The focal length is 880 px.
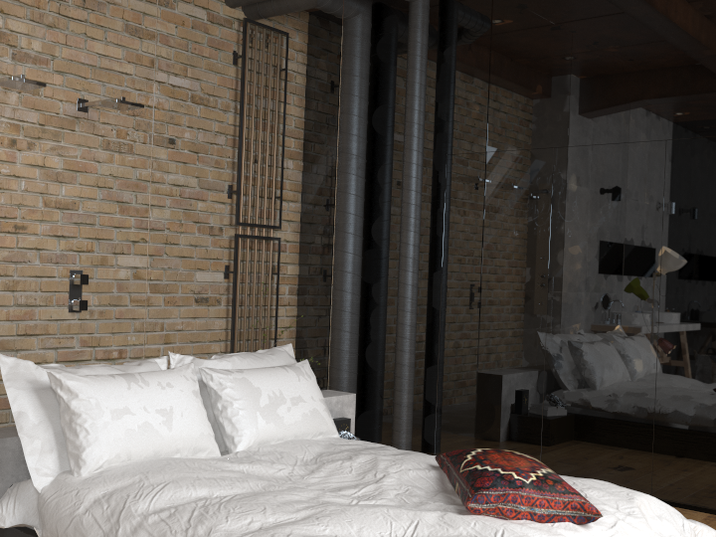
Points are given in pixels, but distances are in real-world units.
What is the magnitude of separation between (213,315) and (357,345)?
70.2 inches

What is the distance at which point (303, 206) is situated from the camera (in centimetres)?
504

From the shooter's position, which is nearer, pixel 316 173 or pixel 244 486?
pixel 244 486

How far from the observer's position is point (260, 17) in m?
4.71

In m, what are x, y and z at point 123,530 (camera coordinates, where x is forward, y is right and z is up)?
(2.81, -0.76, -0.85)

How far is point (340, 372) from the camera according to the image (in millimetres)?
6019

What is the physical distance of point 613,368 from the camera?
515cm

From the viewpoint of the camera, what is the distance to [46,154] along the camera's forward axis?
3.69 meters

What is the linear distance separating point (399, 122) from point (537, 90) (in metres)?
1.02

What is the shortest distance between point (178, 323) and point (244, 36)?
1.55 m

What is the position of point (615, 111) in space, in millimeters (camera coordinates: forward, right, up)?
(5197, 1476, 902)

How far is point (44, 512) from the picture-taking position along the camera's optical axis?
3.05m

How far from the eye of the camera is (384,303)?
613cm

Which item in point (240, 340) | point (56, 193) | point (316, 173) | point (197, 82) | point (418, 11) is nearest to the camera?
point (56, 193)

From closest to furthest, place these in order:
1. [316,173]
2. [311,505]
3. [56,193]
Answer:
[311,505]
[56,193]
[316,173]

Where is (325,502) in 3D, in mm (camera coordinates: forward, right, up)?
(3006, -111, -801)

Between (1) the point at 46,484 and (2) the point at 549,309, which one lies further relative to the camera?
(2) the point at 549,309

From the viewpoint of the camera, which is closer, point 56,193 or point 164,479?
point 164,479

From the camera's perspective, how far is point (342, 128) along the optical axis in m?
6.06

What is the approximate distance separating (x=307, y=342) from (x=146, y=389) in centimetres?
172

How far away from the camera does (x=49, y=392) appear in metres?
3.33

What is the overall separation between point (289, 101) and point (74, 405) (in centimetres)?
233

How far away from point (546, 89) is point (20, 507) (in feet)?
12.6
